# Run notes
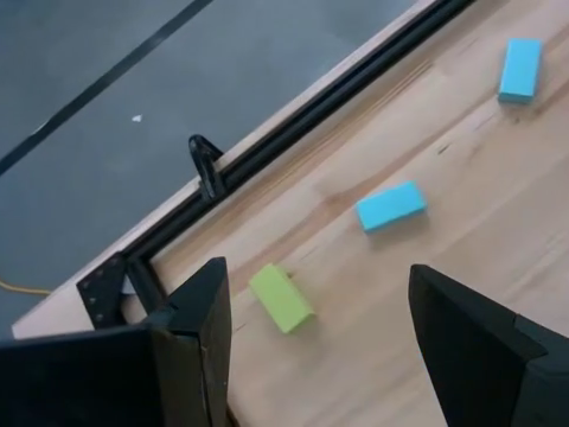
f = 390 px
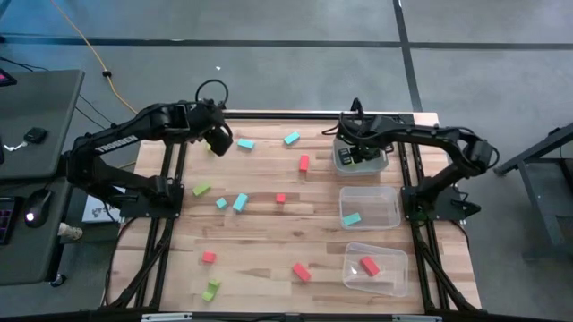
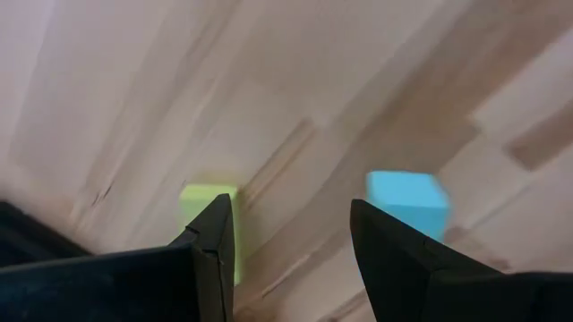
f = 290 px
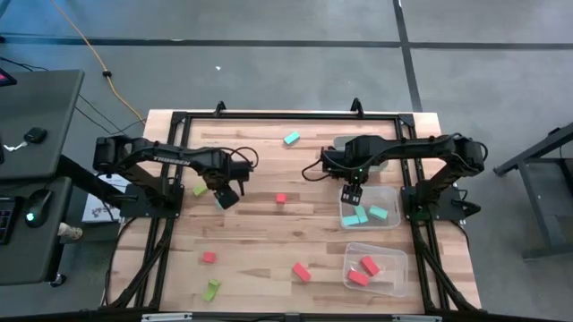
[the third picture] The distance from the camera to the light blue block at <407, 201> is 0.122 m.
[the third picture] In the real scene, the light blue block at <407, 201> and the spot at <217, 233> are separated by 0.084 m, point to point.
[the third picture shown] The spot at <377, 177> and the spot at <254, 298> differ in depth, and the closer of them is the spot at <377, 177>.
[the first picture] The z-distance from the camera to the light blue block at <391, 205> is 0.352 m.
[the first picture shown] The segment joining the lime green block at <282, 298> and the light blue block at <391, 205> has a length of 0.131 m.
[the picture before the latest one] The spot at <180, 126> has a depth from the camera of 0.139 m.
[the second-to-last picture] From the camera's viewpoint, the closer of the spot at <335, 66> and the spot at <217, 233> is the spot at <217, 233>.
